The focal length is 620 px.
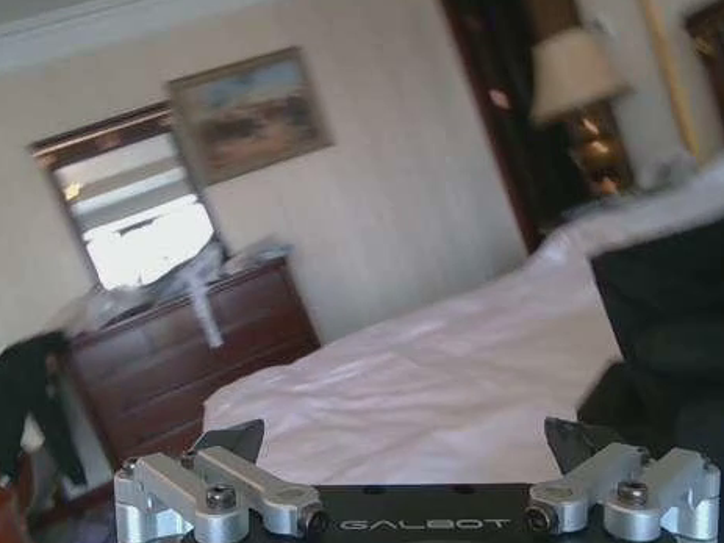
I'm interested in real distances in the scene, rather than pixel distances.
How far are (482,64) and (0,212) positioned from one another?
9.455 feet

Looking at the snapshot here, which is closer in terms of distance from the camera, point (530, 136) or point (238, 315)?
point (238, 315)

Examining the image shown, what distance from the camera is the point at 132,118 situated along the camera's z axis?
3.389 m

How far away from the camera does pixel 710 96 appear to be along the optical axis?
7.514 feet

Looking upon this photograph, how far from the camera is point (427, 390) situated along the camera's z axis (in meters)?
1.028

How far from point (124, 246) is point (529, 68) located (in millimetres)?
2628

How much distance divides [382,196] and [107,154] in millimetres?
1584

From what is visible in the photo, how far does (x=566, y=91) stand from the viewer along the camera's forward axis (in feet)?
8.514

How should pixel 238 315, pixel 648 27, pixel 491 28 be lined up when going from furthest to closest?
pixel 491 28, pixel 238 315, pixel 648 27

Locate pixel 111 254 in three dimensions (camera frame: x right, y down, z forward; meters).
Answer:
(-1.355, -0.091, 3.361)

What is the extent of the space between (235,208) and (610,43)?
2.129 m

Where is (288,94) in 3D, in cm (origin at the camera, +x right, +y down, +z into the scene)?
(-43.2, -103.9, 367.1)

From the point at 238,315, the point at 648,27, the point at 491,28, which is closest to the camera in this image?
the point at 648,27

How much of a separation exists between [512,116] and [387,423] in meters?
3.289

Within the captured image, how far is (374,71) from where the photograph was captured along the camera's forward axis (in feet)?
12.564

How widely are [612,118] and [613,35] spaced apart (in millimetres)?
376

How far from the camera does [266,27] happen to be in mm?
3654

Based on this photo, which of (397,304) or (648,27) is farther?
(397,304)

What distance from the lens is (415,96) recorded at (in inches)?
153.42

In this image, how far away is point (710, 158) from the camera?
8.034ft

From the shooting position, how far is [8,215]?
327.5 centimetres

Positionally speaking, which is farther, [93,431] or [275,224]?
[275,224]

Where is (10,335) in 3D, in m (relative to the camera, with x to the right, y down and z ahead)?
(-1.859, 0.341, 3.263)
